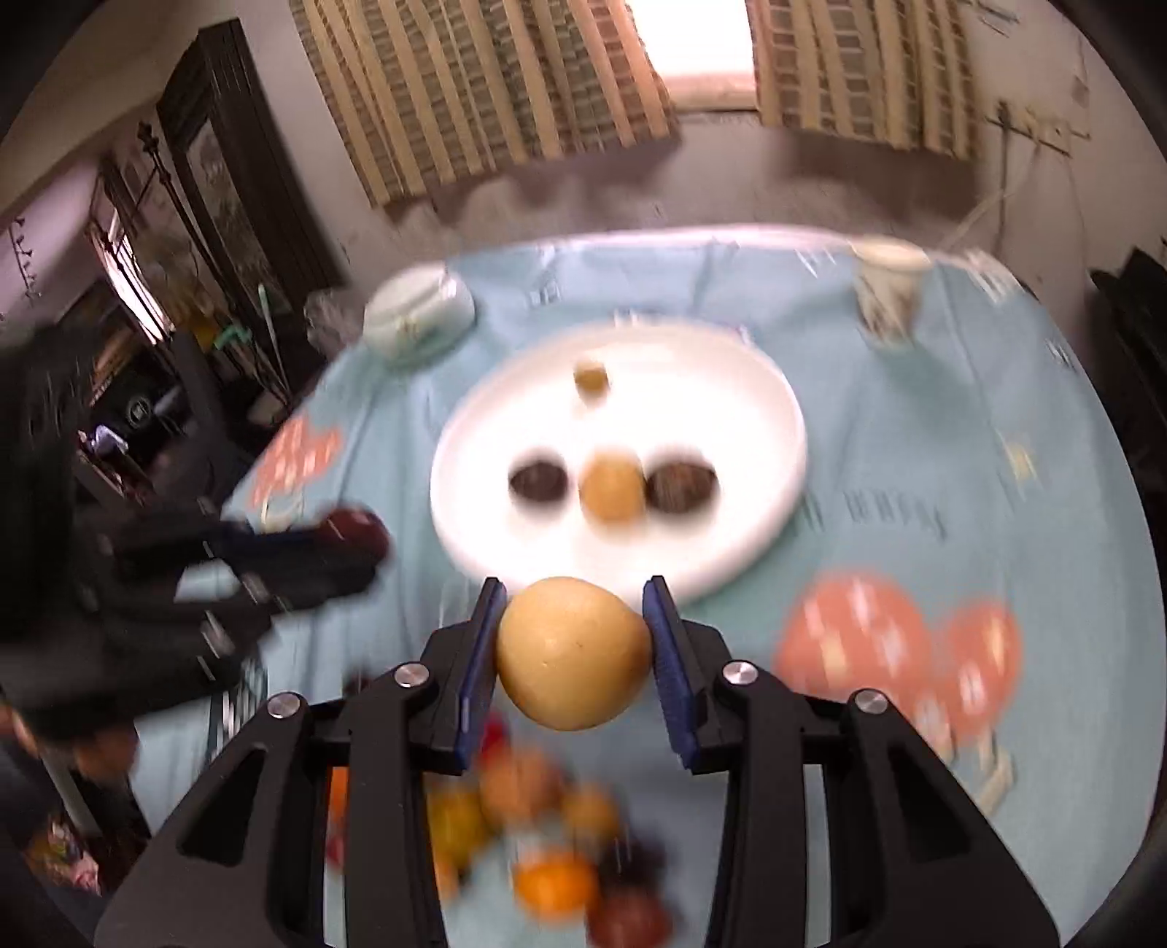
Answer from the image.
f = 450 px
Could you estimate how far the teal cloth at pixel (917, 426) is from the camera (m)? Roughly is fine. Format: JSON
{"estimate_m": 0.25}

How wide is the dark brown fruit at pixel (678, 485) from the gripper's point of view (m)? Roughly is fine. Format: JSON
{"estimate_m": 0.04}

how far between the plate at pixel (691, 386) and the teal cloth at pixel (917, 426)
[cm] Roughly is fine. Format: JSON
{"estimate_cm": 18}

